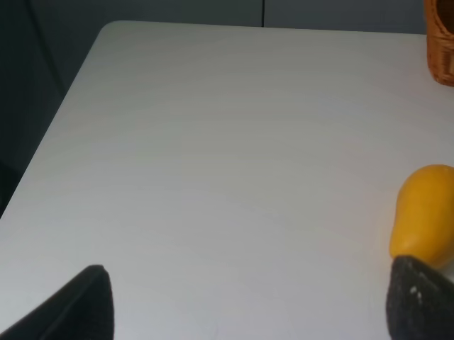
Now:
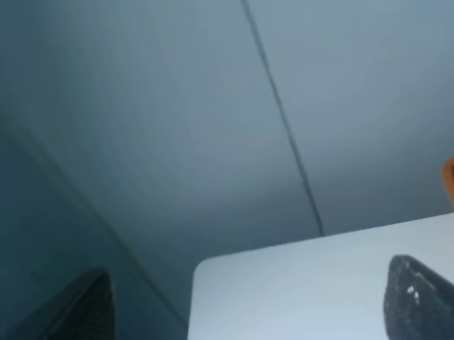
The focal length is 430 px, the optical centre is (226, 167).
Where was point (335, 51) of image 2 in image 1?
out of view
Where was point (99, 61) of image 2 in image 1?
out of view
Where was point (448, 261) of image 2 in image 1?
[407, 67]
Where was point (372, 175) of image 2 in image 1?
out of view
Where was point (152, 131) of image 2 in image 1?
out of view
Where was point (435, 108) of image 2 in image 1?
out of view
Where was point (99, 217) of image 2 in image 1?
out of view
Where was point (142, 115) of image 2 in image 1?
out of view
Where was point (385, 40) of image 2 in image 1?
out of view
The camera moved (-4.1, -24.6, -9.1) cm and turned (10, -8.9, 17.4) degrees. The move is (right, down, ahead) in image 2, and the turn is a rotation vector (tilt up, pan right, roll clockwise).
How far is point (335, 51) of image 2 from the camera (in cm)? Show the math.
Same point in image 1: out of view, so can't triangulate
Depth by eye ≈ 63.0 cm
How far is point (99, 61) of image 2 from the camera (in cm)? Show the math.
Same point in image 1: out of view, so can't triangulate
Depth by eye ≈ 65.2 cm
